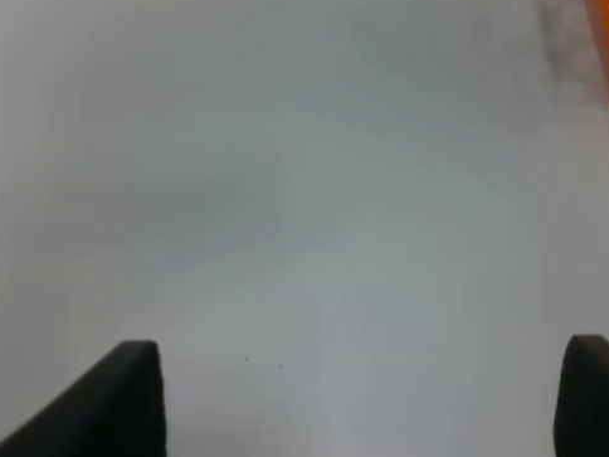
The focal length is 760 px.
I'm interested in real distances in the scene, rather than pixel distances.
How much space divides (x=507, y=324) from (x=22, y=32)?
329 millimetres

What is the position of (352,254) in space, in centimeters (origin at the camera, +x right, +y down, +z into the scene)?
(2.5, 1.4, 39.7)

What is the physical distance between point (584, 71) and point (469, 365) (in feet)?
0.67

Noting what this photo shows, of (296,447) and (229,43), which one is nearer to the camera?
(296,447)

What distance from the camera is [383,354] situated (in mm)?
371

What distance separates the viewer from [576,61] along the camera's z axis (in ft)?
1.51

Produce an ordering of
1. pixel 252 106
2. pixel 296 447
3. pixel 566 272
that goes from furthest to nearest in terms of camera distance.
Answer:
1. pixel 252 106
2. pixel 566 272
3. pixel 296 447

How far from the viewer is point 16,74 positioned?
1.481ft

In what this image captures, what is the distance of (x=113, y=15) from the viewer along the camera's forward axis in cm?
47.4

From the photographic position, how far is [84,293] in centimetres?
38.6

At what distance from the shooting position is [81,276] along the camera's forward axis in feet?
1.28

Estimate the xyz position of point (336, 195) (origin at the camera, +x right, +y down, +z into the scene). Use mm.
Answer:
(17, -18, 414)

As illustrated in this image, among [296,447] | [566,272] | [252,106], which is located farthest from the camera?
[252,106]

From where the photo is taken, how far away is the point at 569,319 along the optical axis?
0.38 meters

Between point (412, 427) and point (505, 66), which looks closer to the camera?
point (412, 427)

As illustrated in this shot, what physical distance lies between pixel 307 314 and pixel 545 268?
126 mm

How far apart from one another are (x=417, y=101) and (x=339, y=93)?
0.05 m

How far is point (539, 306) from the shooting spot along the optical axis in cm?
38.3

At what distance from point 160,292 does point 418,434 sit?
0.14 meters

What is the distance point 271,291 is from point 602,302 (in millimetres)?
168

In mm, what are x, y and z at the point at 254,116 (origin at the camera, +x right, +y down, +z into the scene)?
(-29, -64, 439)

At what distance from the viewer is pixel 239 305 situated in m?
0.38

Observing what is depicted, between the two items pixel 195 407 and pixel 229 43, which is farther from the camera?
pixel 229 43
